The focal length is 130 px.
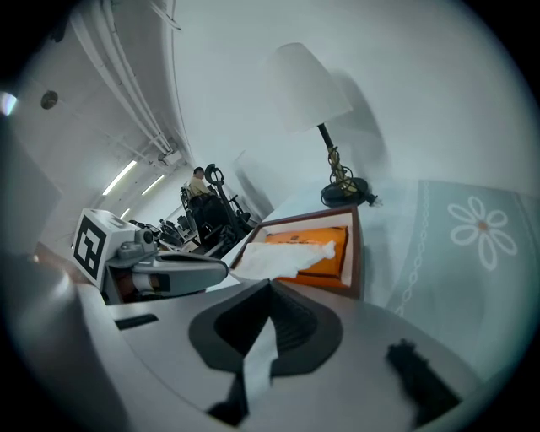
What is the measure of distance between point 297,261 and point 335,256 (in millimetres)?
44

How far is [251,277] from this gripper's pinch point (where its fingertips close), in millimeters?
60

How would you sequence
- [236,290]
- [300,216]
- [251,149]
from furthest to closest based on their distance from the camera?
[251,149]
[300,216]
[236,290]

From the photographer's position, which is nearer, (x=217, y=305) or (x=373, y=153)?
(x=217, y=305)

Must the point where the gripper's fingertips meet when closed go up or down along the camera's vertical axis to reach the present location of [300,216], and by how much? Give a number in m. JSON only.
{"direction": "up", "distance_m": 0.051}

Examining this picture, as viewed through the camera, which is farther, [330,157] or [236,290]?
[330,157]

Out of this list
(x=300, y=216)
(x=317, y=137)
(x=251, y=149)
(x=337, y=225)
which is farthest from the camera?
(x=251, y=149)

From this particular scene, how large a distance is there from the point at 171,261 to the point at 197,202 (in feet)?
4.950

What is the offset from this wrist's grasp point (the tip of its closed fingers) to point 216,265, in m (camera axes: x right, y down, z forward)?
(-0.055, 0.004, 0.028)

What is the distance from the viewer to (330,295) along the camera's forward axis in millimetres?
72

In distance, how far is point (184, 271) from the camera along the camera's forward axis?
4.27 inches

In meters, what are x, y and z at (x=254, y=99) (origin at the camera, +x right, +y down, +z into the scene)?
(-0.068, -0.498, 0.430)

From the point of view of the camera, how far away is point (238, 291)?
80 mm

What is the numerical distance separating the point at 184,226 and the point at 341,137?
224.94 inches

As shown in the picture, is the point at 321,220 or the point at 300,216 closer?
the point at 321,220

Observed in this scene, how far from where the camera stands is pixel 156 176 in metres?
3.555

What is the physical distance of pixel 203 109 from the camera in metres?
0.793

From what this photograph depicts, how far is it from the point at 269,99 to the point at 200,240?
144.4cm

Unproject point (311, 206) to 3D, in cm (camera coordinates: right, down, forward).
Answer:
(13.2, -2.9, 39.5)

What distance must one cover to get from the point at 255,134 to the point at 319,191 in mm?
465

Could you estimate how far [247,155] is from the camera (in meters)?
0.834

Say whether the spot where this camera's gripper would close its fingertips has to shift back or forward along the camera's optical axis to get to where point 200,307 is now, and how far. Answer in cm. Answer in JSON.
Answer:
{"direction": "back", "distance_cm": 5.4}

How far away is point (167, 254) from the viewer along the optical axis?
14.0 centimetres

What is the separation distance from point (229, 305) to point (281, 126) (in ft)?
1.868

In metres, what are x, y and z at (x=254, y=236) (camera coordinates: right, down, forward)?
(-0.033, 0.044, 0.258)

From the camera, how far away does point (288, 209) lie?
0.462 meters

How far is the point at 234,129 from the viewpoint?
71.1cm
